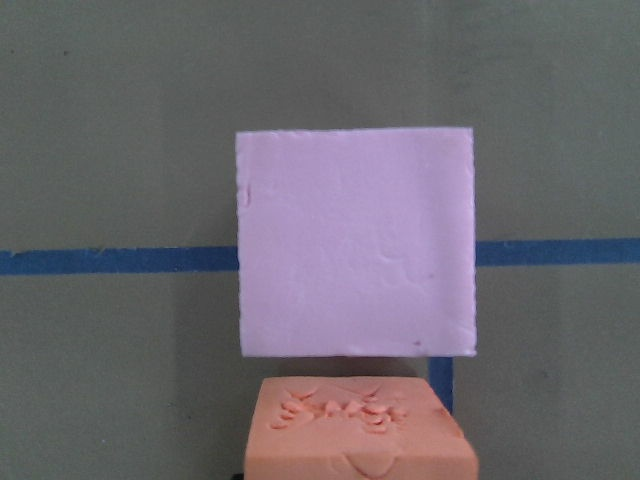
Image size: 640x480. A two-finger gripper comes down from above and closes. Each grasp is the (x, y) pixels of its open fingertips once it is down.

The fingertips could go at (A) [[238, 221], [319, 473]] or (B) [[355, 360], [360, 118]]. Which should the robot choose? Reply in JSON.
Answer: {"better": "B", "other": "finger_hits_object"}

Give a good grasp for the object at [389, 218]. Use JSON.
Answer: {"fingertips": [[219, 240], [479, 239]]}

